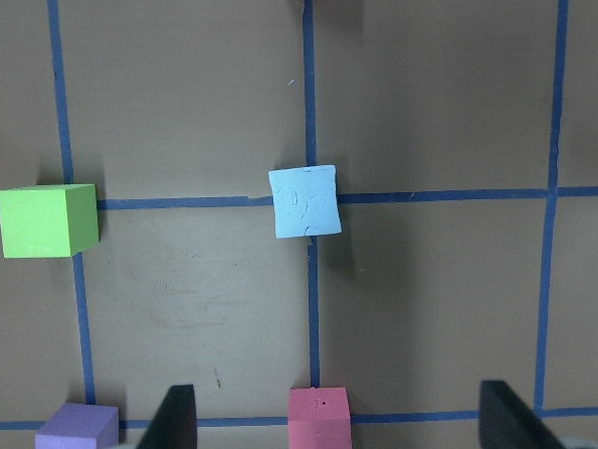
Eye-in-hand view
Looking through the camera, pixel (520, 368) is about fifty centimetres away.
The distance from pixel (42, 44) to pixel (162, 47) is twelve centimetres.
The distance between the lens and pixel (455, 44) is forty-five centimetres.
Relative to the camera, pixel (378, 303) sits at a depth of forty-nine centimetres.
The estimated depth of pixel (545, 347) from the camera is forty-nine centimetres.
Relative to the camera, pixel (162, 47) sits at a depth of forty-five centimetres.
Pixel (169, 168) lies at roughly forty-seven centimetres from the camera.
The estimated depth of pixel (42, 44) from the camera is forty-five centimetres.
